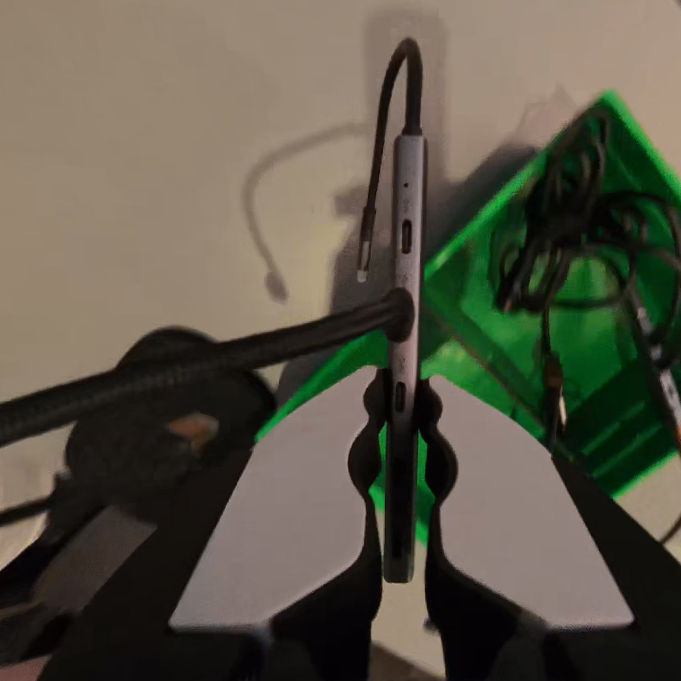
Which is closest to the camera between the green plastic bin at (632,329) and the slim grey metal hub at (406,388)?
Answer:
the slim grey metal hub
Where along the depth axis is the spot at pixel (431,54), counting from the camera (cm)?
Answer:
32.4 centimeters
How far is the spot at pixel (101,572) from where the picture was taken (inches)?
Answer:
24.0 inches
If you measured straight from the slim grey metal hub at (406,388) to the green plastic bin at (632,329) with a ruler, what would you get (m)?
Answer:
0.260 meters
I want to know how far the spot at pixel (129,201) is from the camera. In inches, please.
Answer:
14.5 inches
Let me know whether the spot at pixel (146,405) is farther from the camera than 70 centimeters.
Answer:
nope
